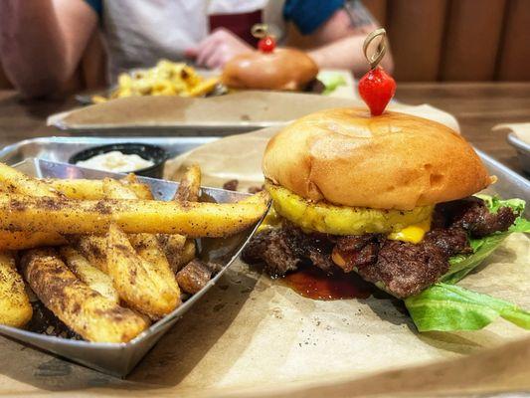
the burger @ x=378, y=200 camera range = 36.1 centimetres
the beef patty @ x=383, y=251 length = 13.2 centimetres
bigger (the burger @ x=378, y=200 or the grilled pineapple ring @ x=343, y=216) = the burger
camera range to the seasoned french fry @ x=145, y=257 = 33.2 centimetres
